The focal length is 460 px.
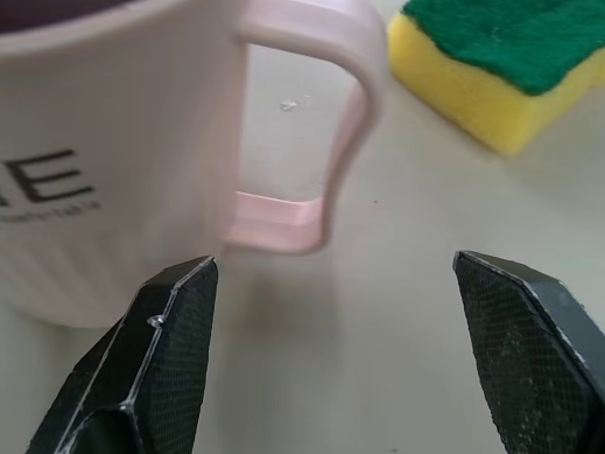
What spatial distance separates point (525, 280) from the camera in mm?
76

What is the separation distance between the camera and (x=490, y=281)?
85mm

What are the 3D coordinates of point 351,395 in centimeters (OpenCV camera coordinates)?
(1.4, 4.7, 12.9)

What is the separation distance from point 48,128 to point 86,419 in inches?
1.58

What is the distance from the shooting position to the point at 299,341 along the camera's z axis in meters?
0.13

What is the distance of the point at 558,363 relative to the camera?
6.4 cm

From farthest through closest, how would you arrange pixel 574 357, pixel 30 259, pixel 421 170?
pixel 421 170, pixel 30 259, pixel 574 357

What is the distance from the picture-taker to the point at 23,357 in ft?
0.40

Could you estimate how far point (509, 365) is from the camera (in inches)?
3.03

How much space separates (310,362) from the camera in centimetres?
13.2

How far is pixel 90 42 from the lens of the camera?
60mm

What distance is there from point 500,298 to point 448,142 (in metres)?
0.12

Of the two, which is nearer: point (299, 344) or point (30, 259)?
point (30, 259)

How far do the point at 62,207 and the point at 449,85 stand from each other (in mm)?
161

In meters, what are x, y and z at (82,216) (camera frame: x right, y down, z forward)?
(-0.039, -0.002, 0.079)

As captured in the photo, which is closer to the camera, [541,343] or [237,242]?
[541,343]

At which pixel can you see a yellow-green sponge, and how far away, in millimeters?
(522, 37), 191 millimeters
